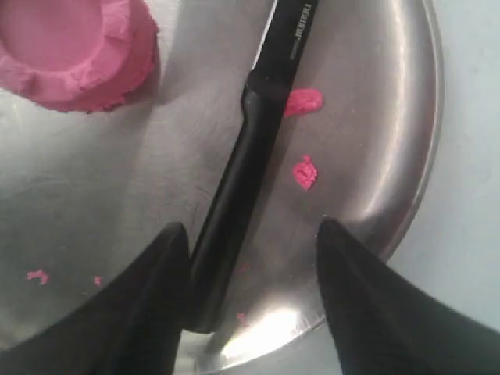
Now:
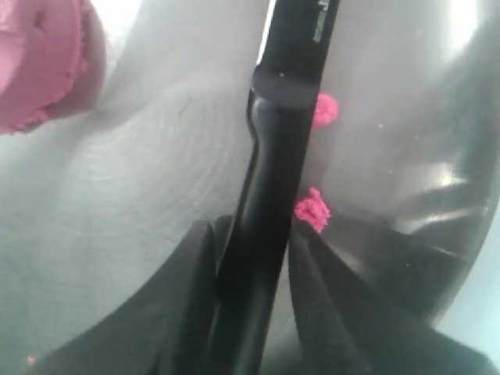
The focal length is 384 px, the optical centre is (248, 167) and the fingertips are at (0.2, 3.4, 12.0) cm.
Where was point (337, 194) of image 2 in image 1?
[322, 159]
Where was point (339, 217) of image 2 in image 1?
[324, 175]
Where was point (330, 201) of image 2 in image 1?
[318, 164]
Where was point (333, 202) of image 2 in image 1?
[319, 165]
